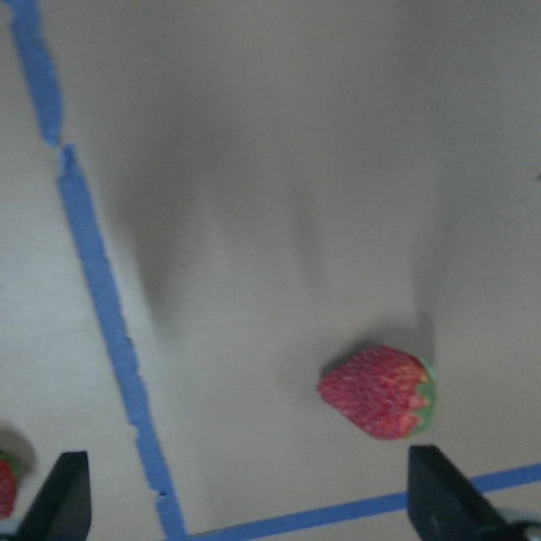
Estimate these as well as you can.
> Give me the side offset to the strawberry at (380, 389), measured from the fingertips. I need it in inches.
1.8 in right
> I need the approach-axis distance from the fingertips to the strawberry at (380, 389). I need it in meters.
roughly 0.016 m
